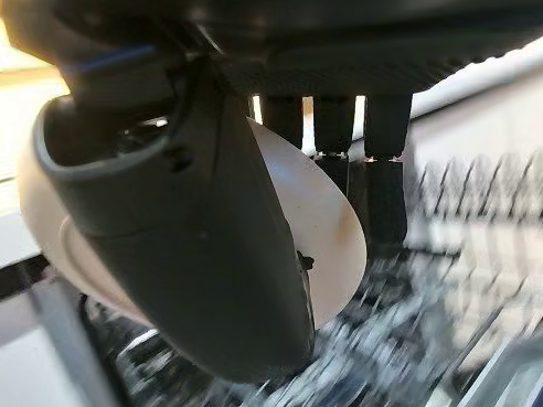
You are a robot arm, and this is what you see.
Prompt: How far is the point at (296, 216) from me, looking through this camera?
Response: Along the camera's viewing axis, the point at (296, 216) is 108 millimeters out.

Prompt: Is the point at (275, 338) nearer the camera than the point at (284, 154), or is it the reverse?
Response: Comparing the point at (275, 338) with the point at (284, 154), the nearer to the camera is the point at (275, 338).

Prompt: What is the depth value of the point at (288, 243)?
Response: Looking through the camera, the point at (288, 243) is about 77 millimeters away.

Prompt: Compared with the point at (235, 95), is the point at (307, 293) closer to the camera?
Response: no

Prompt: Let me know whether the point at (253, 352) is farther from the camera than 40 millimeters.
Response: yes

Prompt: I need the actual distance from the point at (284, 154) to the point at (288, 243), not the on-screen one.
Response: The point at (284, 154) and the point at (288, 243) are 40 millimeters apart.

